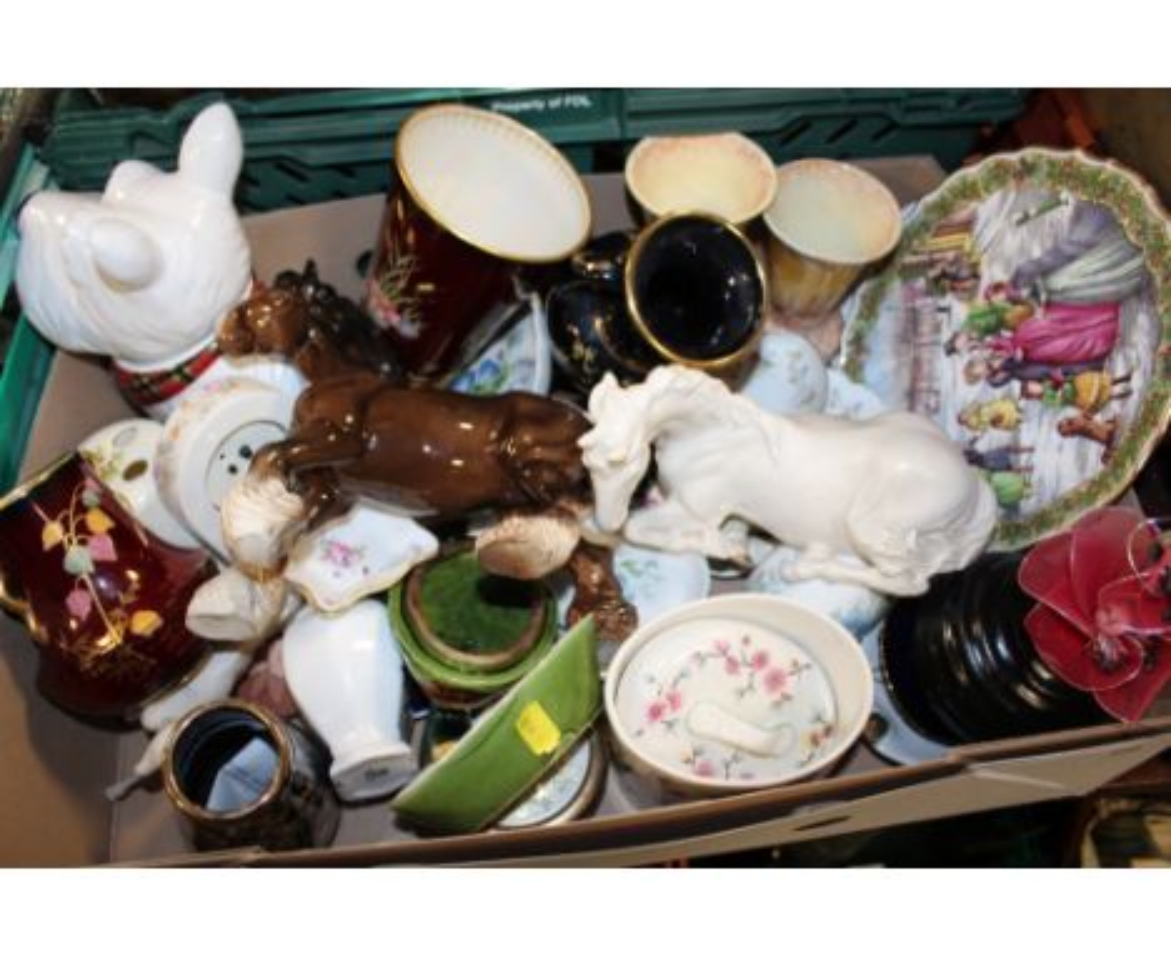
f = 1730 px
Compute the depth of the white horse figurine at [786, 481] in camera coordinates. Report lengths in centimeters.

The depth is 84.3 cm.

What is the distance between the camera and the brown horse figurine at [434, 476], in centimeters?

The brown horse figurine at [434, 476] sits about 78.4 cm away.

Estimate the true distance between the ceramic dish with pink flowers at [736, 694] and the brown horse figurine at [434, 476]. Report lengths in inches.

About 8.0 in apart.

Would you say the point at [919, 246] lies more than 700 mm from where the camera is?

yes

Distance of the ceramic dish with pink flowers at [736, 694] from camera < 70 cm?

no

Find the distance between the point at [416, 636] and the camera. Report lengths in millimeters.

Its depth is about 846 mm.

